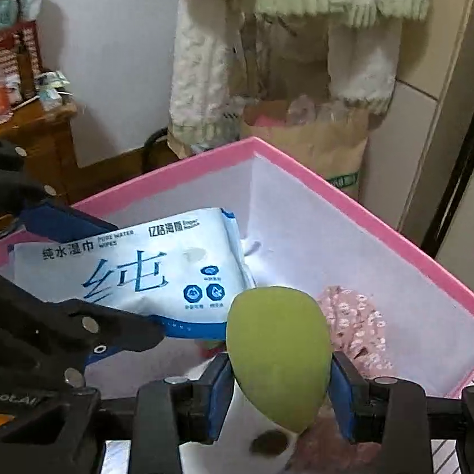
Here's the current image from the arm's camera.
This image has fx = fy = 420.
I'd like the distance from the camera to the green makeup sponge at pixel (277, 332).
14.3 cm.
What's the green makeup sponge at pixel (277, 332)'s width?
3.4 cm.
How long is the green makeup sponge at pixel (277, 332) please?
4.8 cm.
